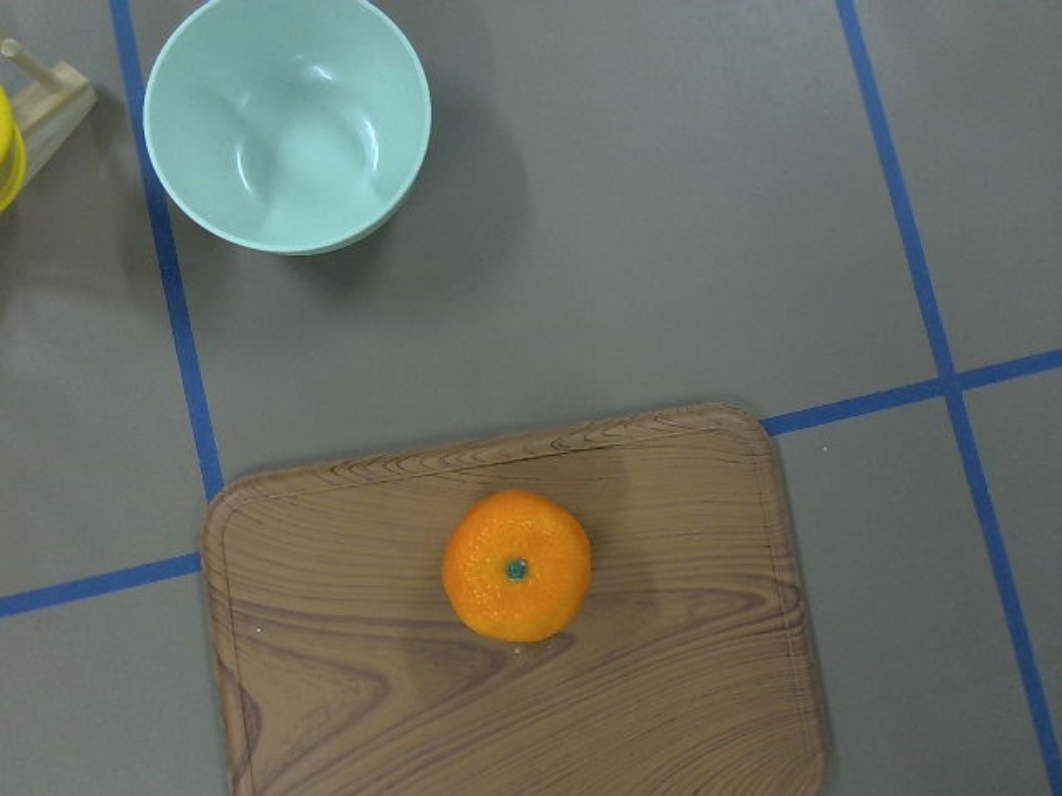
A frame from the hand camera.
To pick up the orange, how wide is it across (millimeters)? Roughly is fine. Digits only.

67

